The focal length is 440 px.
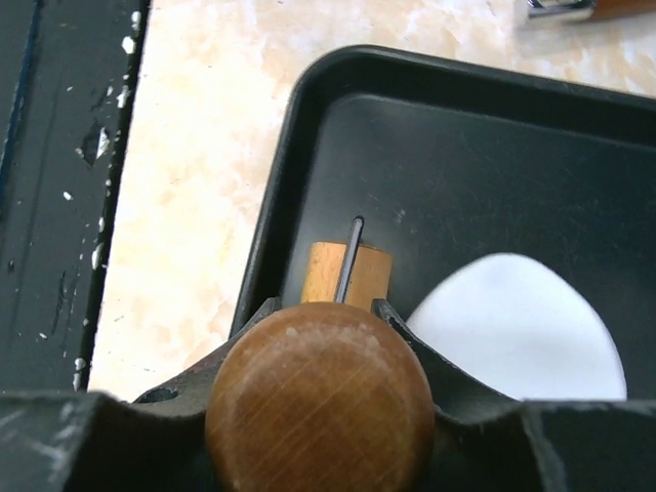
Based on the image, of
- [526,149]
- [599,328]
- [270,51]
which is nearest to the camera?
[599,328]

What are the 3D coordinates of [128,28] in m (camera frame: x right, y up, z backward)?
(-0.119, 0.130, -0.267)

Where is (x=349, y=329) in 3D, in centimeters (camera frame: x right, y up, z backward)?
(0.3, -1.2, -6.6)

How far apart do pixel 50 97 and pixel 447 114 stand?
0.231 metres

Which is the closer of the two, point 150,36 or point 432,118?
point 432,118

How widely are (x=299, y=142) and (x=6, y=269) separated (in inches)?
7.03

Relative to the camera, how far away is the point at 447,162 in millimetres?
240

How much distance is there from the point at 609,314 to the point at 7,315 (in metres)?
0.322

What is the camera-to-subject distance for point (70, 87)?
10.41 inches

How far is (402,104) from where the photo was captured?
247mm

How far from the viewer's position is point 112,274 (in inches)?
9.77

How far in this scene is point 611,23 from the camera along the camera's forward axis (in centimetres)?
24.4

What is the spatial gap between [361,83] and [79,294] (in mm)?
194

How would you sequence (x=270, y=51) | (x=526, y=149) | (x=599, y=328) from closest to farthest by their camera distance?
(x=599, y=328) → (x=526, y=149) → (x=270, y=51)

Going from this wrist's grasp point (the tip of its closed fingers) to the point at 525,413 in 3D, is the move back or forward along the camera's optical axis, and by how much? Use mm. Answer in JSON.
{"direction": "back", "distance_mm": 116}

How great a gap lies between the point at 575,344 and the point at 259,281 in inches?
6.28

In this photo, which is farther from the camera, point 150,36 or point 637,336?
point 150,36

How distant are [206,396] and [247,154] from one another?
7.67 inches

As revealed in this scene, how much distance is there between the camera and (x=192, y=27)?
0.266 meters

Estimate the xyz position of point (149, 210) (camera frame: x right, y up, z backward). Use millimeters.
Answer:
(-100, 20, -252)

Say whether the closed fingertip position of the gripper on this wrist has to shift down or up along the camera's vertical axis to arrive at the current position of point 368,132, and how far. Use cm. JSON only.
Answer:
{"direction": "up", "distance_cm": 8.4}

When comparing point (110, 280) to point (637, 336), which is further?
point (110, 280)

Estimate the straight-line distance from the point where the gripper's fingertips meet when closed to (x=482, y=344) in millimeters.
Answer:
111

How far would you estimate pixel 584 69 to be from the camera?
242mm

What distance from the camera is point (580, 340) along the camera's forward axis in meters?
0.214

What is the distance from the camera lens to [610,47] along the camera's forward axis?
24.2 cm

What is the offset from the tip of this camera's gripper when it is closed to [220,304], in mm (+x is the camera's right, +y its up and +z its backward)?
(-59, -10, -92)
